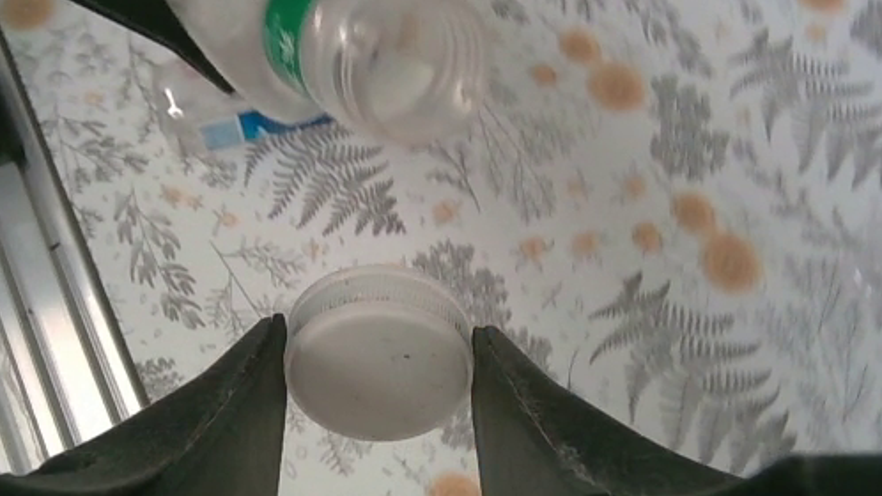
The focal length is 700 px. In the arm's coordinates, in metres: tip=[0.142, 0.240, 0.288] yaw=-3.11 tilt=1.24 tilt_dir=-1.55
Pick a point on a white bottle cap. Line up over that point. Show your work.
White bottle cap: at (376, 369)
Where the gripper would land: (381, 338)
Gap right in the picture ~ -0.001 m
Gap up in the picture ~ -0.008 m
Picture right, in the arm's axes = (cos(yaw), sin(yaw)) = (cos(-3.11), sin(-3.11)) = (-1.000, -0.032)
Picture up, in the arm's axes = (-sin(yaw), cos(yaw)) = (0.032, -1.000)
Move = gap right * picture right + gap up * picture up = -0.001 * (-1.000, -0.032) + (-0.008) * (0.032, -1.000) = (0.001, 0.008) m
Target = tip + move = (0.142, 0.240) + (0.001, 0.008) = (0.143, 0.248) m
Length of the move = sqrt(0.001**2 + 0.008**2) = 0.008 m
Lined up to begin with (within 0.02 m)? 0.008 < 0.02, so yes
